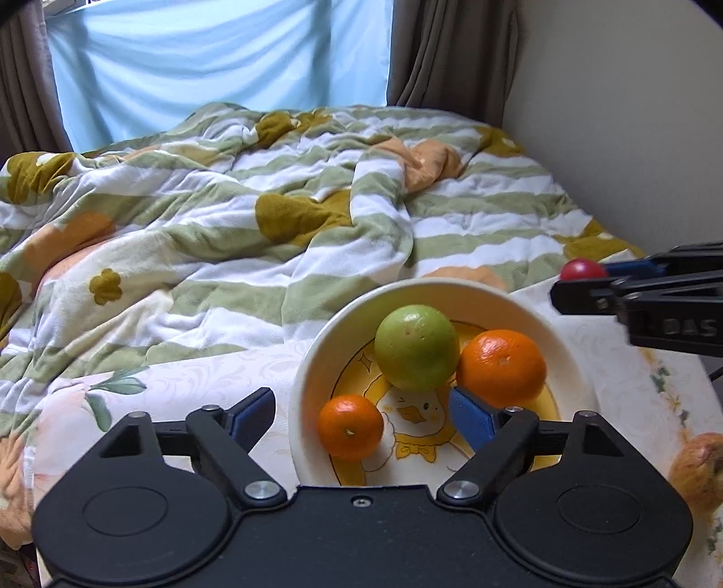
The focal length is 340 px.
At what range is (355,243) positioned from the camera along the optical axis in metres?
0.463

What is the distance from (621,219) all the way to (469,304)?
816 millimetres

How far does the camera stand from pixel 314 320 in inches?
16.33

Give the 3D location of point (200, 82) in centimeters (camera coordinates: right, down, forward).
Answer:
(-58.4, -84.1, 89.4)

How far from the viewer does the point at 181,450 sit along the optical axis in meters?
0.087

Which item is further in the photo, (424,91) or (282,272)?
(424,91)

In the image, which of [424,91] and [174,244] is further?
[424,91]

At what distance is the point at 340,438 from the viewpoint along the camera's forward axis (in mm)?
171

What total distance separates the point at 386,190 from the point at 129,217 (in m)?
0.522

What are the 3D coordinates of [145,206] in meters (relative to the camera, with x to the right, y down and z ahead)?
(-0.450, -0.226, 0.566)

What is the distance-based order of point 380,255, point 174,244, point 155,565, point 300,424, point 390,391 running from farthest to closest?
point 174,244, point 380,255, point 390,391, point 300,424, point 155,565

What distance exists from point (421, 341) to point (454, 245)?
17.12 inches

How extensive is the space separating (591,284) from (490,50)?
125.6 centimetres

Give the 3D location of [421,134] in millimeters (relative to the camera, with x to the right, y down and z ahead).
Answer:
(164, -505, 832)

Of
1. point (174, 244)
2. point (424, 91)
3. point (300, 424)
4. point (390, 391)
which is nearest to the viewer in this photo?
point (300, 424)

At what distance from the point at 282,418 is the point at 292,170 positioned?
641 millimetres

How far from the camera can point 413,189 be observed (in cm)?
65.7

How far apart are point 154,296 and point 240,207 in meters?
0.207

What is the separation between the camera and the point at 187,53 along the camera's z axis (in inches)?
30.92

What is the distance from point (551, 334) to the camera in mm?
211

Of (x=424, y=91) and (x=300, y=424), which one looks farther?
(x=424, y=91)

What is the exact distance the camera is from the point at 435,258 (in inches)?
21.51

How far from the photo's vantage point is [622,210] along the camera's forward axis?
2.216 feet
